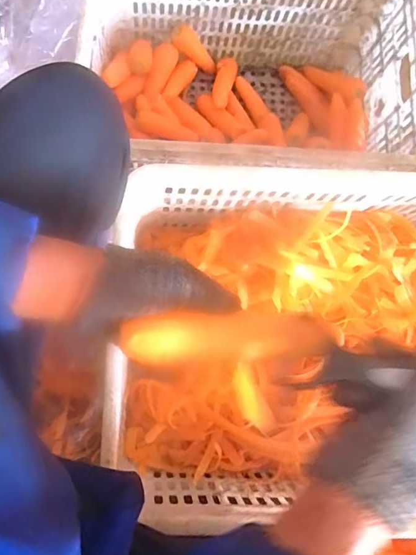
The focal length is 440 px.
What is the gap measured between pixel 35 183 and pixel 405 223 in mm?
552

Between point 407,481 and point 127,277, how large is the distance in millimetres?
220

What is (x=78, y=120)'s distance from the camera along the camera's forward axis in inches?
15.99

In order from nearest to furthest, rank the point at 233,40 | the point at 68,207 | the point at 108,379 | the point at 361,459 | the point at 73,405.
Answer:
the point at 361,459
the point at 68,207
the point at 108,379
the point at 73,405
the point at 233,40

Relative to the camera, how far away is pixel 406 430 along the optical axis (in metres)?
0.292

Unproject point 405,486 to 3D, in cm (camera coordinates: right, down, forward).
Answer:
(11.9, 12.7, 28.8)

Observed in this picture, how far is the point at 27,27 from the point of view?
659 millimetres

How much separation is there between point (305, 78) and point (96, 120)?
0.636 metres

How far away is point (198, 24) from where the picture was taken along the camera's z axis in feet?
2.639

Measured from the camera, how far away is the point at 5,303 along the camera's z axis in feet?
1.007

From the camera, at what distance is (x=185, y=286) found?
32.7 centimetres

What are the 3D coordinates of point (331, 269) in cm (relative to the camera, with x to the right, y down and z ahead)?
(17.4, -1.3, 64.5)

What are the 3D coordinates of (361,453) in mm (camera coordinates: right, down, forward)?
(96, 111, 295)

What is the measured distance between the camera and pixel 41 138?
0.388m

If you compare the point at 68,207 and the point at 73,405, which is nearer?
the point at 68,207

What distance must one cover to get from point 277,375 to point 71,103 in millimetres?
456

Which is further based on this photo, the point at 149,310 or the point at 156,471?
the point at 156,471

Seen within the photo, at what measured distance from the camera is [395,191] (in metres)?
0.607

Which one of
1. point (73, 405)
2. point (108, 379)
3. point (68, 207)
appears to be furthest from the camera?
point (73, 405)

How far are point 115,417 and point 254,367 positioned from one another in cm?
23.4

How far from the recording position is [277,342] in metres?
0.348

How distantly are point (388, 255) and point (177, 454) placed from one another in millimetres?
422

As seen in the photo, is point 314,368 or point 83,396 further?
point 83,396
